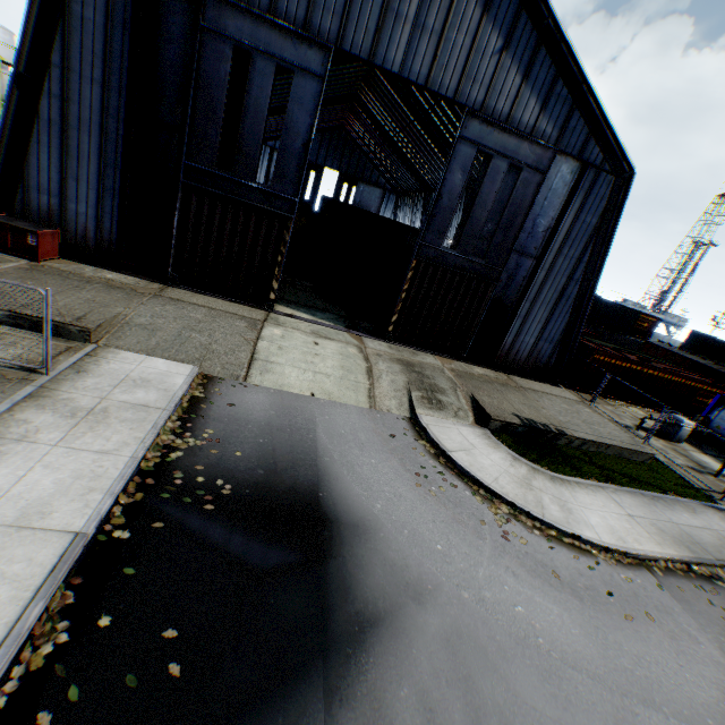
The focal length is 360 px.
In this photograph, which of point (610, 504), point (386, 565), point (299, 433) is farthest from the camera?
point (610, 504)

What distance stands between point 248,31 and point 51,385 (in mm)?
13591

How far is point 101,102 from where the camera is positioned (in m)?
13.4

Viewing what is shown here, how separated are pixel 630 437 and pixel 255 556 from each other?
17.6 m

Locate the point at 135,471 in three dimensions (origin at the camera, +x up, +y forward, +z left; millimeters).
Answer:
(-2202, 7301, 4574)

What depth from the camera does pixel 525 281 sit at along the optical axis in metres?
18.4

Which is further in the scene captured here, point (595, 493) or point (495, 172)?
point (495, 172)

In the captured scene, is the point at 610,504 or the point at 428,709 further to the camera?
the point at 610,504

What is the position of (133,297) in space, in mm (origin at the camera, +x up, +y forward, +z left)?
(2431, 13531, 8563)

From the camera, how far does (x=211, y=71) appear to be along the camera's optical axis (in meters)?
13.3

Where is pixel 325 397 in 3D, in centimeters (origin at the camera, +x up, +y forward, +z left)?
(-120, 1259, 128)

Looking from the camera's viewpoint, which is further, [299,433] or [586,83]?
[586,83]

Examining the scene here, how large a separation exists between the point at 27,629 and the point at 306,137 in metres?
16.0

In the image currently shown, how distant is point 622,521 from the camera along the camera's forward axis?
1094cm

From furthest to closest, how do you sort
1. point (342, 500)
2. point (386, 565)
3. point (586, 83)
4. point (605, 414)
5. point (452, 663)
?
point (605, 414), point (586, 83), point (342, 500), point (386, 565), point (452, 663)

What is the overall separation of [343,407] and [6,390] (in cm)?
850

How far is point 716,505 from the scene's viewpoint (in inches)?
556

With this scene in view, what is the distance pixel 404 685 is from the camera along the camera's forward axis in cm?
534

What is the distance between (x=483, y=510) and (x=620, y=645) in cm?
353

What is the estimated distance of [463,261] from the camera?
1742cm

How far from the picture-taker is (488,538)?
8742 mm

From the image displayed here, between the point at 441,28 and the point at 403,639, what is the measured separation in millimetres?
19145

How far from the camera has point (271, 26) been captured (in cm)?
1302
